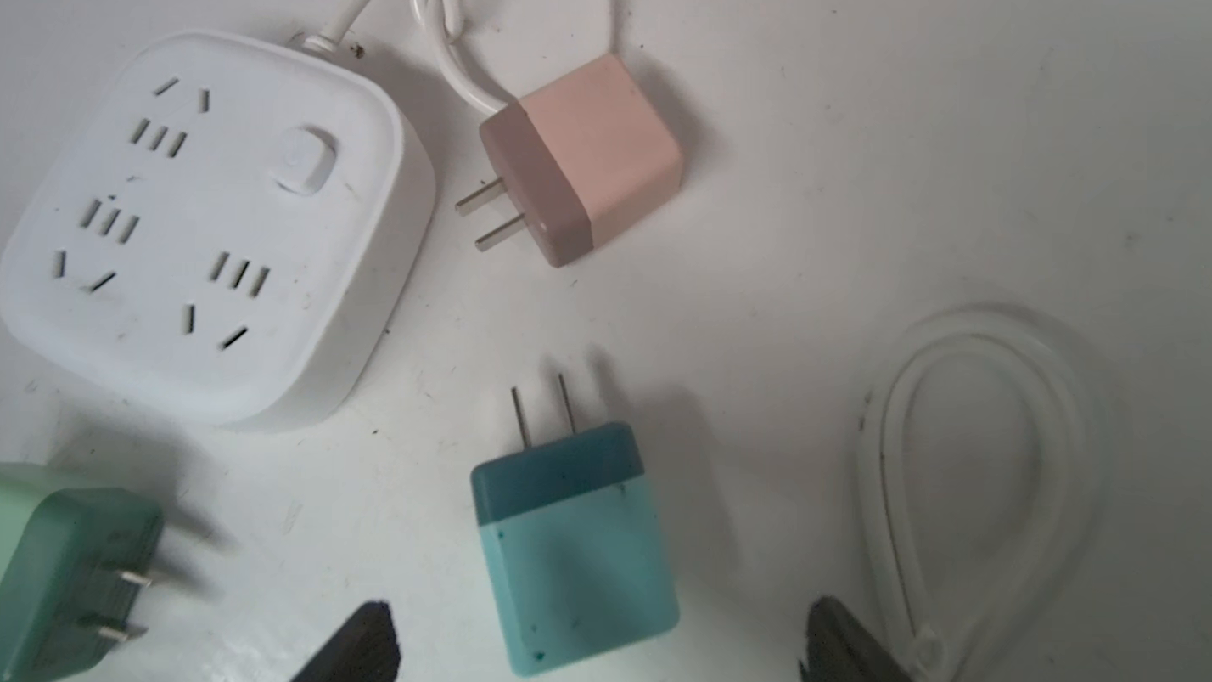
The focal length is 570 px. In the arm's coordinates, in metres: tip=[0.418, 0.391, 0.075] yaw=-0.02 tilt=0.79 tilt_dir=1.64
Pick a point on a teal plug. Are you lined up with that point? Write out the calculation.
Teal plug: pixel (573, 549)
Going straight down, the gripper lands at: (610, 592)
Gap right in the picture ≈ -0.008 m
Gap up in the picture ≈ 0.009 m
Picture right, in the arm's axes = (cos(yaw), sin(yaw)) = (cos(-0.02), sin(-0.02)) = (1.000, -0.020)
Picture up, in the arm's axes = (-sin(yaw), cos(yaw)) = (0.020, 1.000)
Move = gap right * picture right + gap up * picture up = -0.008 * (1.000, -0.020) + 0.009 * (0.020, 1.000) = (-0.008, 0.009) m
New position = tip + move = (0.418, 0.391) + (-0.008, 0.009) = (0.410, 0.400) m
Distance to move = sqrt((-0.008)^2 + 0.009^2) = 0.012 m
Lined up (within 0.02 m)? 0.012 < 0.02, so yes
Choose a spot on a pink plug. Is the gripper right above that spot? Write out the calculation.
Pink plug: pixel (584, 170)
Going straight down, the gripper lands at: (610, 592)
Gap right in the picture ≈ -0.006 m
Gap up in the picture ≈ 0.098 m
Picture right, in the arm's axes = (cos(yaw), sin(yaw)) = (cos(-0.02), sin(-0.02)) = (1.000, -0.020)
Picture up, in the arm's axes = (-sin(yaw), cos(yaw)) = (0.020, 1.000)
Move = gap right * picture right + gap up * picture up = -0.006 * (1.000, -0.020) + 0.098 * (0.020, 1.000) = (-0.004, 0.098) m
New position = tip + move = (0.418, 0.391) + (-0.004, 0.098) = (0.414, 0.489) m
Distance to move = sqrt((-0.004)^2 + 0.098^2) = 0.098 m
Lined up (within 0.02 m)? 0.098 >= 0.02, so no
